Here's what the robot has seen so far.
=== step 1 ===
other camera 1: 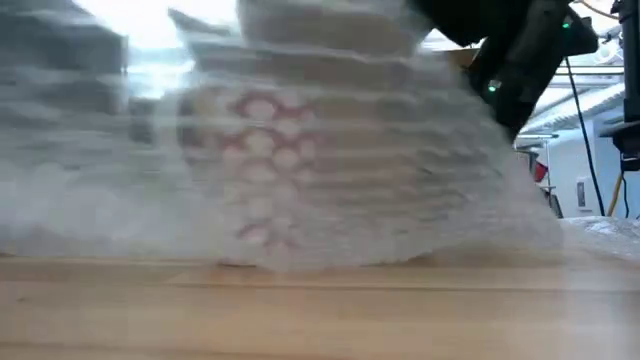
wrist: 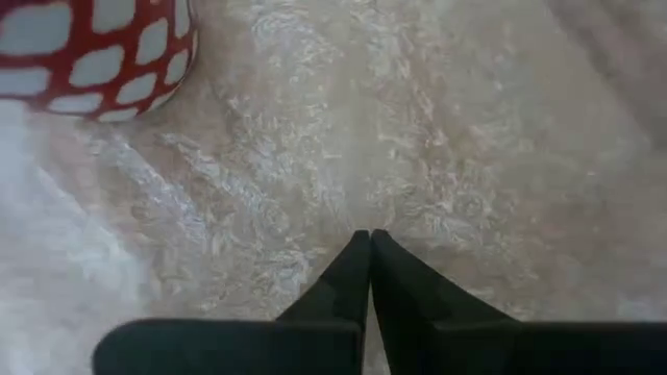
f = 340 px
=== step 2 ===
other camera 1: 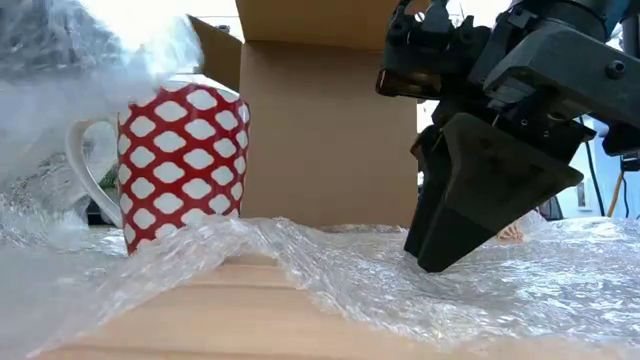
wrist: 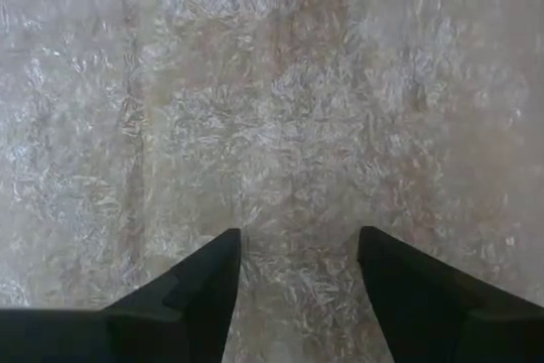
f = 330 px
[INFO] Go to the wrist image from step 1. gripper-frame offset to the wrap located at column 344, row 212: left: 1 centimetre, then up: 1 centimetre, then forward: 1 centimetre
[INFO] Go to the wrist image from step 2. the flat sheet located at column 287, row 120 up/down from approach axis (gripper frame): up: 3 centimetres
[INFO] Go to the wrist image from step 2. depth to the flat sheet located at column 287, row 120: 12 centimetres
